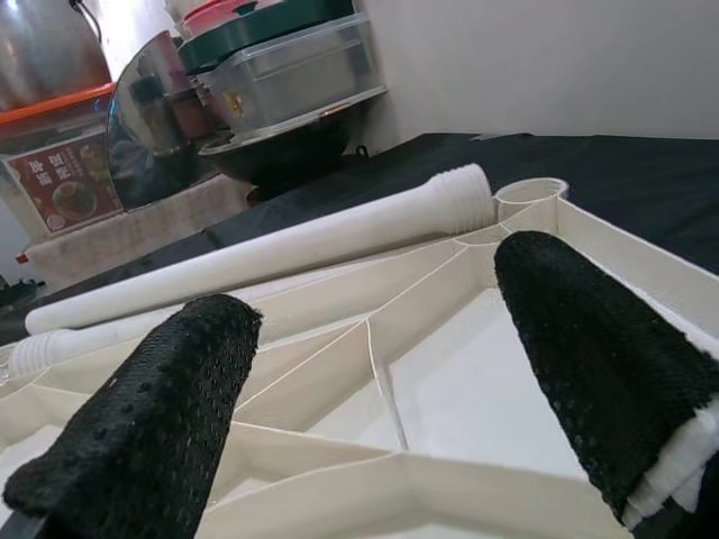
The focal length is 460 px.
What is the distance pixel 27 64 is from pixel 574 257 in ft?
4.286

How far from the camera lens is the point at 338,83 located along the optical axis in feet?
2.917

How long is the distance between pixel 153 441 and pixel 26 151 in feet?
4.063

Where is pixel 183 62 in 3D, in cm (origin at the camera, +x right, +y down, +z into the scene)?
(-36.9, -40.7, 89.9)

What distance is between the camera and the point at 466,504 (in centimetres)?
17.8

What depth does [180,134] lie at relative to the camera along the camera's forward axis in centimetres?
118.1

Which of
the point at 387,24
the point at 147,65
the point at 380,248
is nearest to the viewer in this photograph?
the point at 380,248

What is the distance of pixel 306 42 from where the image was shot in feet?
2.738

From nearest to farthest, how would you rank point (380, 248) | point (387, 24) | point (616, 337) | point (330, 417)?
point (616, 337) < point (330, 417) < point (380, 248) < point (387, 24)

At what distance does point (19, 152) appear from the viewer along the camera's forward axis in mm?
1008

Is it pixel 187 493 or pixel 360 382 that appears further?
pixel 360 382

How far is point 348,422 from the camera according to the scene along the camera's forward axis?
247 mm

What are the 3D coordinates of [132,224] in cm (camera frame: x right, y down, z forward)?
(-57.1, -10.6, 109.0)

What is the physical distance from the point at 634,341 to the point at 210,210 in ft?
3.880

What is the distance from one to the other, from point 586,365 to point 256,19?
0.895m

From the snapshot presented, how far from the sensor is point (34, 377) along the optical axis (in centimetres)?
35.8

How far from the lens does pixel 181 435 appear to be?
6.7 centimetres

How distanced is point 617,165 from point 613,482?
1.578 feet

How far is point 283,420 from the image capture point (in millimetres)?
255

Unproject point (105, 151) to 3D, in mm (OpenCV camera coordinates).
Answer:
(-627, -277, 1072)

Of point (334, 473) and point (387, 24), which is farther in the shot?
point (387, 24)

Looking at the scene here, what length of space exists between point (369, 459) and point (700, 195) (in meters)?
0.345

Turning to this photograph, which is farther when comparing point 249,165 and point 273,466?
point 249,165
